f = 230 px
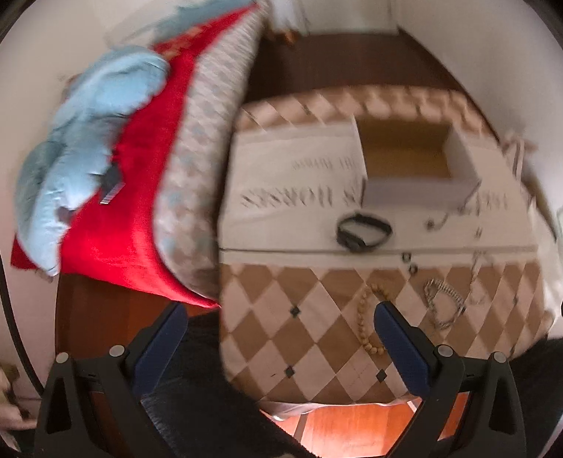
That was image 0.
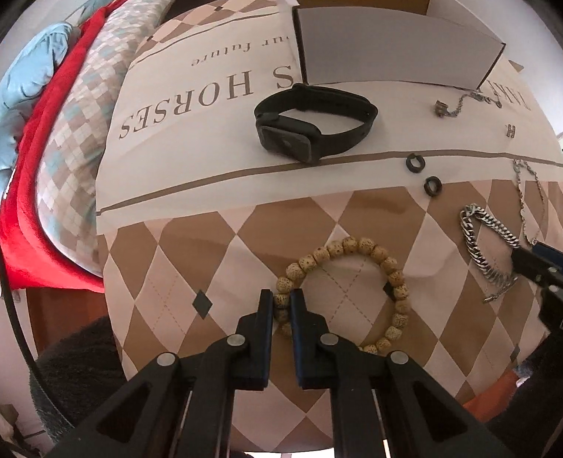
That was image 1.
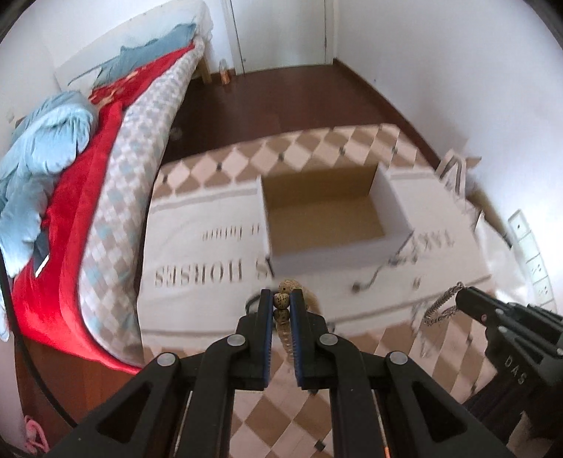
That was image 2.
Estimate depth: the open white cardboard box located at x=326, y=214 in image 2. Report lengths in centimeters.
Around 34.7cm.
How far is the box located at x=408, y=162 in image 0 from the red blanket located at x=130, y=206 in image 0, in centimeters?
Around 50.6cm.
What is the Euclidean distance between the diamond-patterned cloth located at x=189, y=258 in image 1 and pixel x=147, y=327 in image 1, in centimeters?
That's roughly 6.7cm.
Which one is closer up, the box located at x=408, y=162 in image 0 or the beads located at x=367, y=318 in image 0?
The closer one is the beads.
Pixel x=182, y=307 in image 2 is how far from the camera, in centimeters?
Close to 28.6cm.
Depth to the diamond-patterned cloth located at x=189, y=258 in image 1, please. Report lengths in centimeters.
14.1cm from the camera.
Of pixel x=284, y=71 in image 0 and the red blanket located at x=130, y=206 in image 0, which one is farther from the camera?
Pixel x=284, y=71 in image 0 is further away.
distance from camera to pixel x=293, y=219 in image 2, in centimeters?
Pixel x=293, y=219 in image 2 sits about 34.4cm away.
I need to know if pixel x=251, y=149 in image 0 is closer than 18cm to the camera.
No
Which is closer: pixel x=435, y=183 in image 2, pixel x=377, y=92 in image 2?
Closer: pixel x=435, y=183 in image 2
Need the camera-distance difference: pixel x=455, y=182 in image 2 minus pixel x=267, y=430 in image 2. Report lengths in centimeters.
44.4cm more distance.
